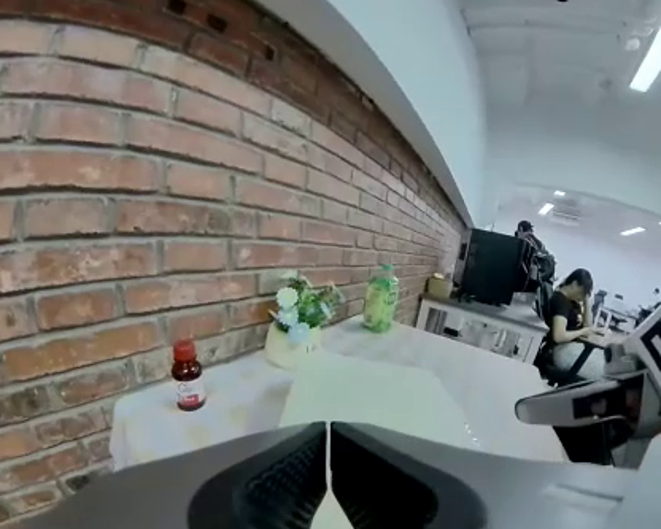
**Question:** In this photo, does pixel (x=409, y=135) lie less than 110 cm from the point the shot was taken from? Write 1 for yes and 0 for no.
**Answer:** 1

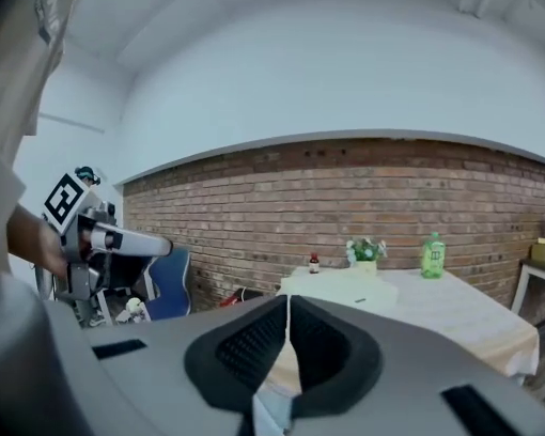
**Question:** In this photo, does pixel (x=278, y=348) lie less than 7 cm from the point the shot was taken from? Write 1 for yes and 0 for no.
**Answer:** 0

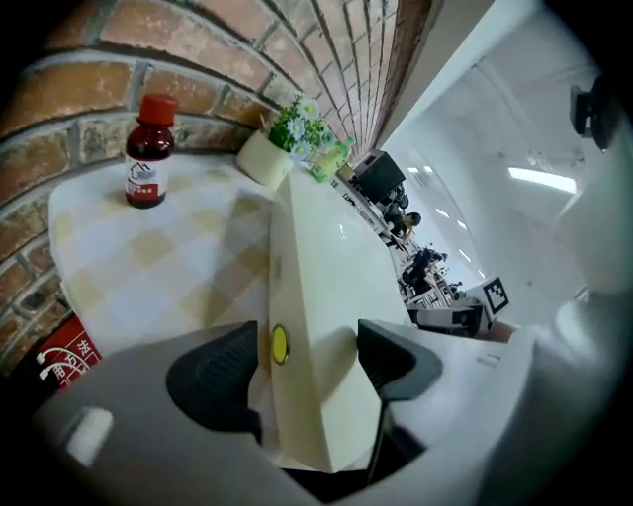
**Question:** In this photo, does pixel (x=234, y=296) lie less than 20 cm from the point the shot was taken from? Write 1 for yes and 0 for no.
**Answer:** 1

